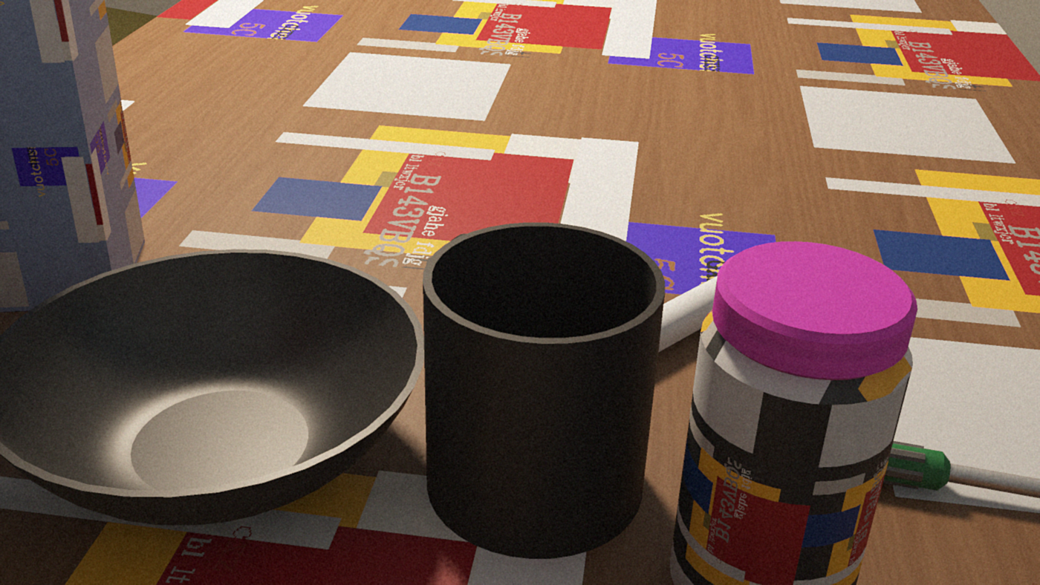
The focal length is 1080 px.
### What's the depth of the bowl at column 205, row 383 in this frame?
About 454 mm.

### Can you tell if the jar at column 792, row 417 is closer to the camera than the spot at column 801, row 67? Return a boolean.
True

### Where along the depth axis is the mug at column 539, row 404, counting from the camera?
About 344 mm.

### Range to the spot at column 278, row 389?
About 452 mm.

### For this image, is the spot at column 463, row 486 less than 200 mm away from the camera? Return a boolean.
False

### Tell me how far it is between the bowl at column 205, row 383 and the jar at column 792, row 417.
About 259 mm.

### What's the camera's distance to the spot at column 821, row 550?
About 321 mm.

